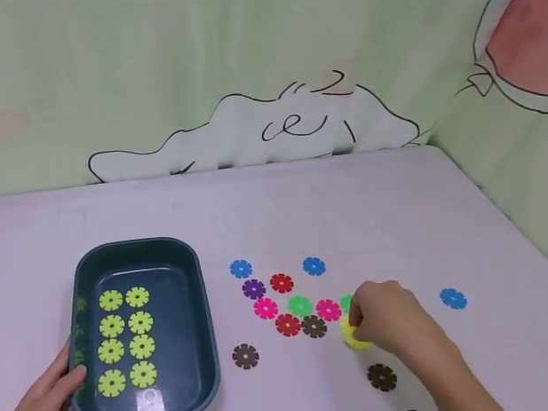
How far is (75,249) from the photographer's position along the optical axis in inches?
23.57

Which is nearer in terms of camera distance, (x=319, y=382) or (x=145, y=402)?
(x=145, y=402)

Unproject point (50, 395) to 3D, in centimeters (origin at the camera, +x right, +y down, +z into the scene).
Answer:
(-22.7, 21.6, 42.1)

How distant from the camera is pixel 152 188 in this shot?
2.407ft

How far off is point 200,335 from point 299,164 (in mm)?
408

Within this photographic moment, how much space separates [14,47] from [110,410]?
0.482 meters

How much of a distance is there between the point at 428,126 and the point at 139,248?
583 mm

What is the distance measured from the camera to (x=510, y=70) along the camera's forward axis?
0.752 metres

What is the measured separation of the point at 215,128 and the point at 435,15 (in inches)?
14.24

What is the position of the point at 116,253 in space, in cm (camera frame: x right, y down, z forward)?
(-22.5, 7.8, 58.8)

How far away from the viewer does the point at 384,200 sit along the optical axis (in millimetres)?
783

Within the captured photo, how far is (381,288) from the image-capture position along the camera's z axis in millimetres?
497

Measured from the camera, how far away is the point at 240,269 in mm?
646

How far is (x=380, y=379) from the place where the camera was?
0.576m

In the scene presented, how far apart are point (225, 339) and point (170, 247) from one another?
0.495 feet

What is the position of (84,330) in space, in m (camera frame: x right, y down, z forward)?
(-0.239, 0.177, 0.522)

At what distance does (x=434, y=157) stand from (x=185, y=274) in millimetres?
559

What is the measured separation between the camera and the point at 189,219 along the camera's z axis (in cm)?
68.7

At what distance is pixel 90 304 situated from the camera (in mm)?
554
